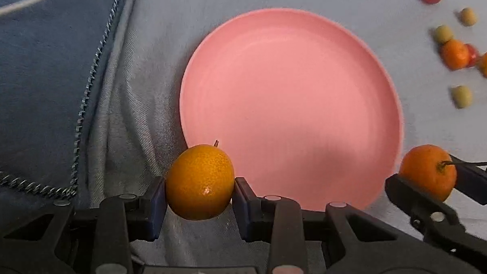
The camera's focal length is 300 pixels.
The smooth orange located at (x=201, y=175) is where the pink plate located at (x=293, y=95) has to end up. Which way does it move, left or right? left
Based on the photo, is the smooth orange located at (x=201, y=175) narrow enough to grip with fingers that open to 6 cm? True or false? true
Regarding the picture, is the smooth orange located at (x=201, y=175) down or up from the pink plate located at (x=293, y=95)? down
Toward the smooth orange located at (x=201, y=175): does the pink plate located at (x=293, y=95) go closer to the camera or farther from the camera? closer
